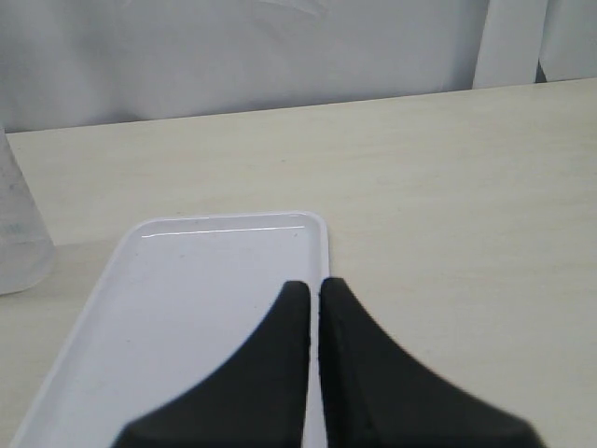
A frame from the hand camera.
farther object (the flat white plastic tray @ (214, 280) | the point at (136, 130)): The point at (136, 130).
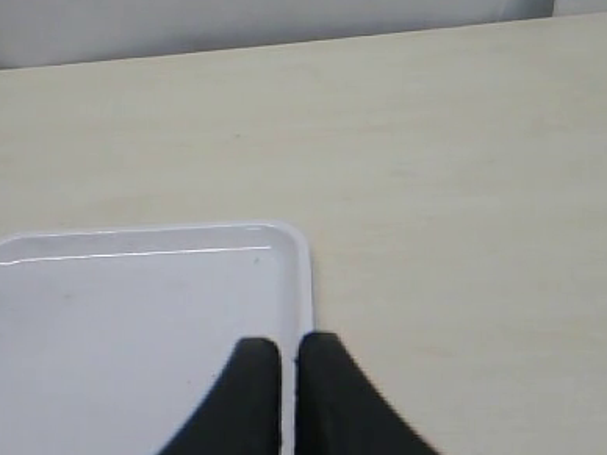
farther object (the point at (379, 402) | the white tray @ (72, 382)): The white tray @ (72, 382).
